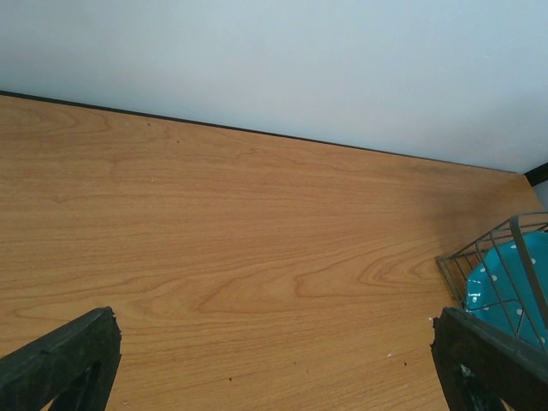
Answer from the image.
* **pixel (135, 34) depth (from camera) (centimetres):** 29.1
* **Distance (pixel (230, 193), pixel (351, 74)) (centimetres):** 19.3
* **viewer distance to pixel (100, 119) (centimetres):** 33.6
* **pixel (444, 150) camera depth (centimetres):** 59.5
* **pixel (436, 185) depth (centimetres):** 57.4
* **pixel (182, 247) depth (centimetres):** 31.9
